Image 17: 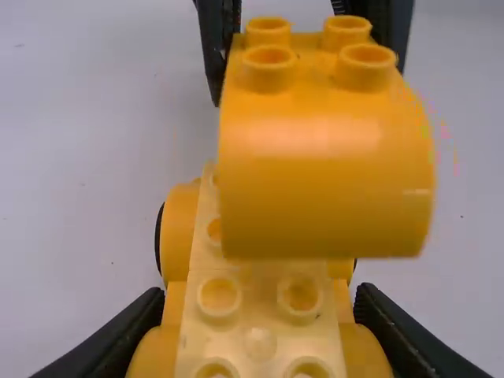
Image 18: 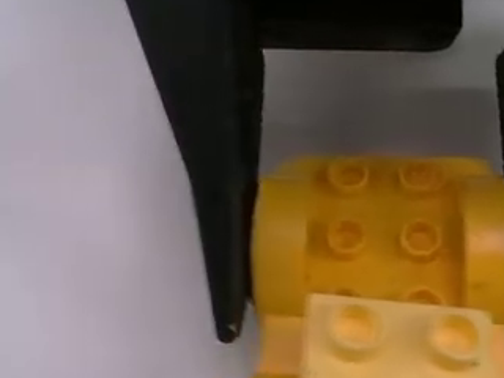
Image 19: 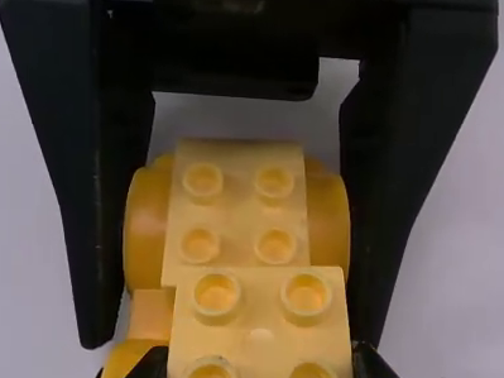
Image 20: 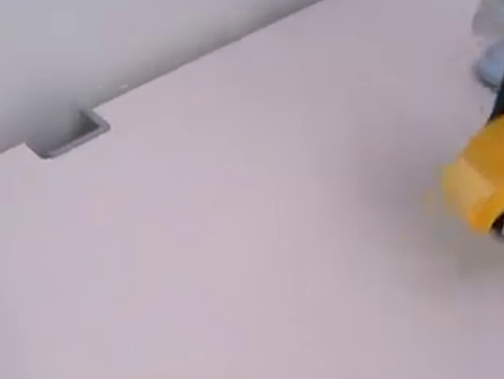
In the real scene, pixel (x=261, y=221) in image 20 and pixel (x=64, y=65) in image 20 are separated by 212 millimetres, point to point.
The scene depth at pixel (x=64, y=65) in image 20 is 514 millimetres.
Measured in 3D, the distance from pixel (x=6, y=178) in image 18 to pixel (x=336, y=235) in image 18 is 105 millimetres.
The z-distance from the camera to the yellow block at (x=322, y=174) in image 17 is 46 millimetres.
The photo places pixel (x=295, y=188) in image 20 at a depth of 487 millimetres.
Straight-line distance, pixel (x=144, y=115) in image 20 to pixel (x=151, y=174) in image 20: 73 millimetres.
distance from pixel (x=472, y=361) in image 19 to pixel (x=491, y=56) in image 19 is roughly 84 millimetres
